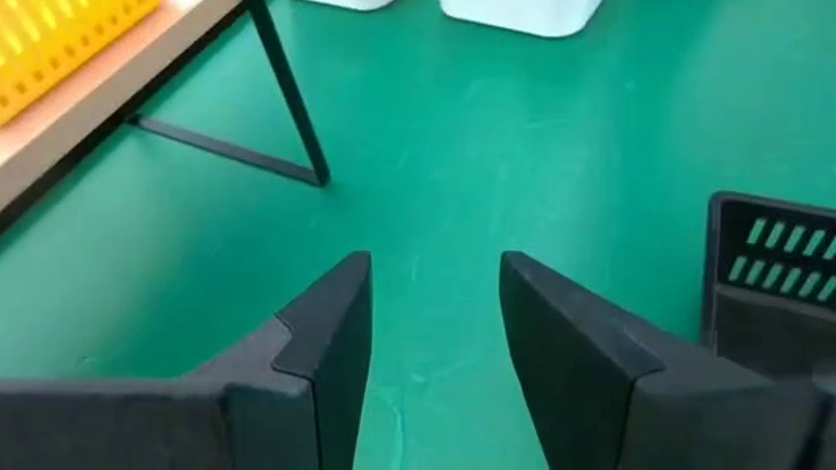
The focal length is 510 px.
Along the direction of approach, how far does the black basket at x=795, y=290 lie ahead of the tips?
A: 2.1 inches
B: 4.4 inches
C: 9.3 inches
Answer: B
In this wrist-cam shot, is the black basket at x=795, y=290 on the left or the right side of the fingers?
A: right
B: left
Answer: A
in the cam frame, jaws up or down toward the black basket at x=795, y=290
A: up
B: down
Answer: B
